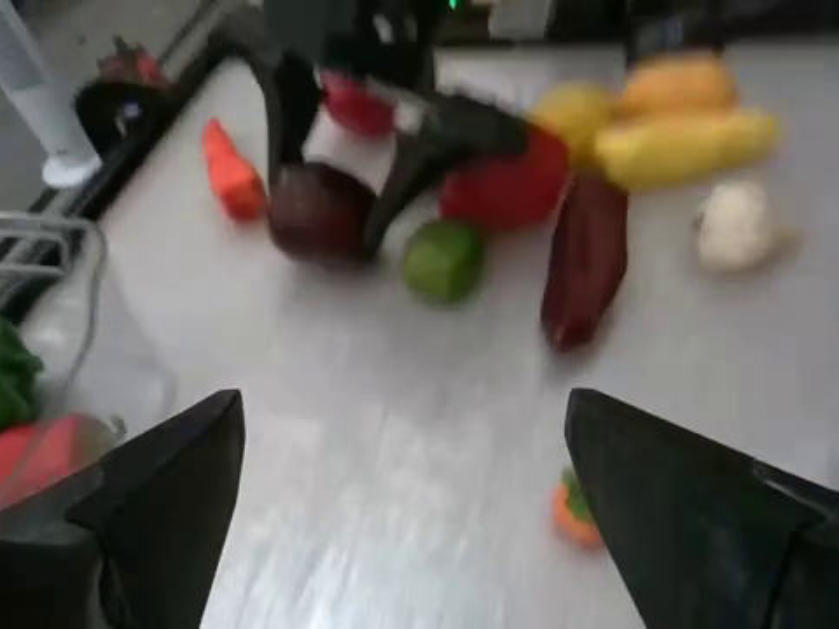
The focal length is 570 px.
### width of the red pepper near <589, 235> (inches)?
1.5 inches

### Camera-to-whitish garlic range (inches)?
11.7 inches

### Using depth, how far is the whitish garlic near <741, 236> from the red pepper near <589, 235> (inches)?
3.0 inches

